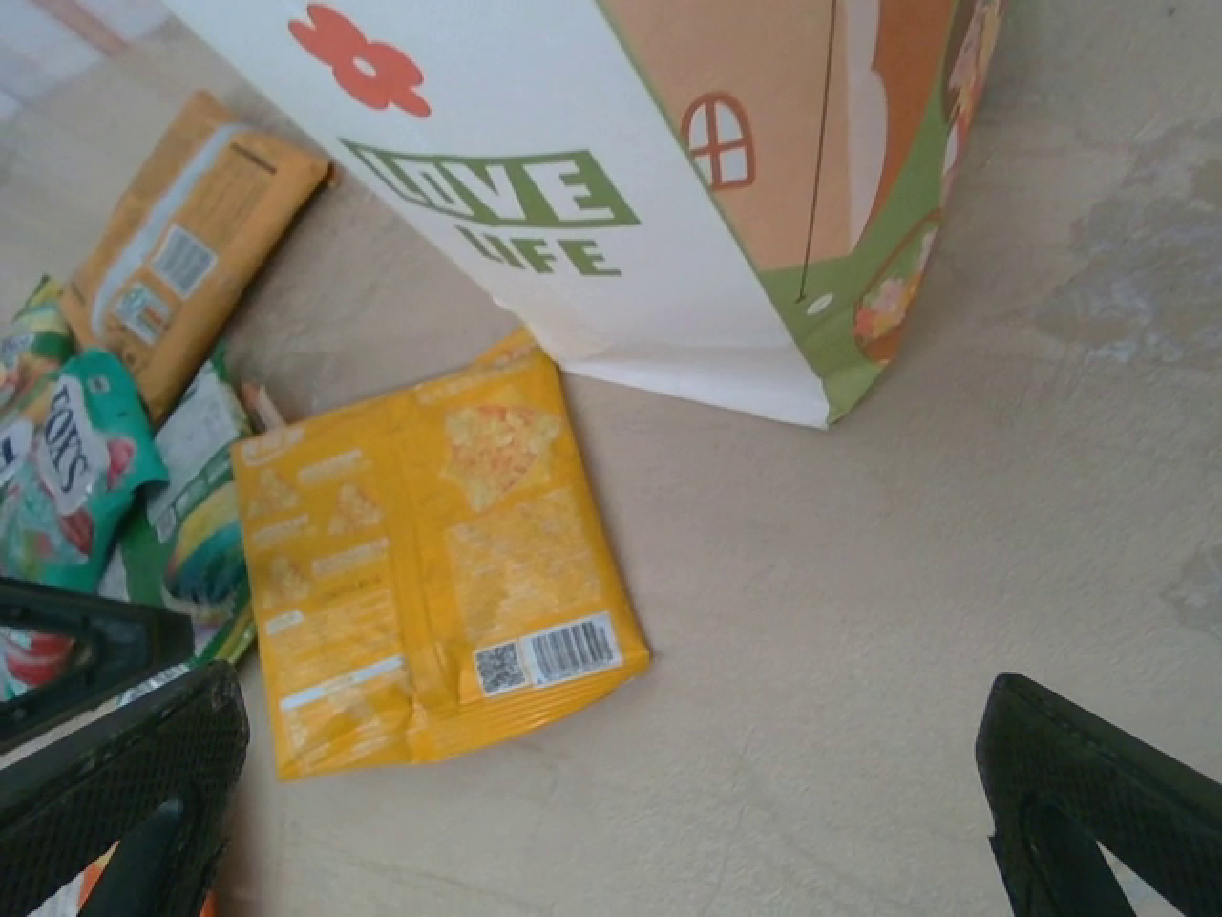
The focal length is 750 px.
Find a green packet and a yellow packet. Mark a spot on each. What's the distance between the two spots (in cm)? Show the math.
Green packet: pixel (180, 562), depth ≈ 30.5 cm
Yellow packet: pixel (443, 612), depth ≈ 25.1 cm
Offset across the image ≈ 12.0 cm
Depth offset = 30.5 − 25.1 = 5.4 cm
Straight-line distance = √(offset across the image² + depth offset²) = √(12.0² + 5.4²) = 13.2 cm
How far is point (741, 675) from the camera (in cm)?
22.6
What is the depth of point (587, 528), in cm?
25.5
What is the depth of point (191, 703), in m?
0.081
